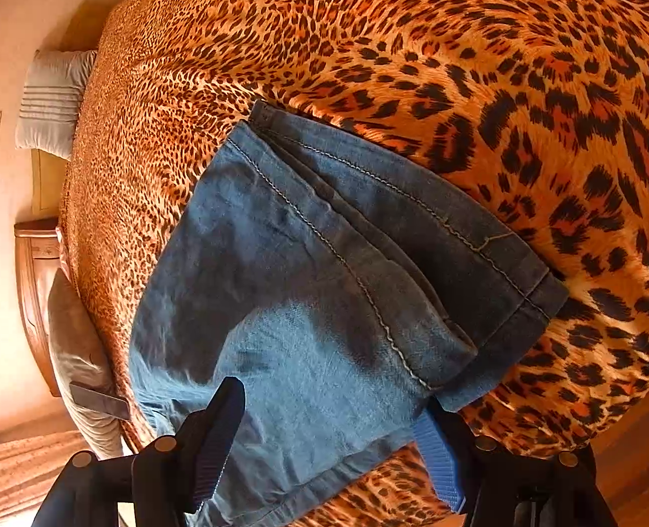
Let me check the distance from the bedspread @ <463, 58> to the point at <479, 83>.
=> About 17 mm
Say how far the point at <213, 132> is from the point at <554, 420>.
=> About 295 mm
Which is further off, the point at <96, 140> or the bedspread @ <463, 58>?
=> The point at <96, 140>
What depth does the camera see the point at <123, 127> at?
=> About 391 mm
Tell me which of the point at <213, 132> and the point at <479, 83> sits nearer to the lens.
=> The point at <479, 83>
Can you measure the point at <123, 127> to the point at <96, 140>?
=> About 259 mm
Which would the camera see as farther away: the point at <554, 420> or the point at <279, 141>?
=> The point at <279, 141>
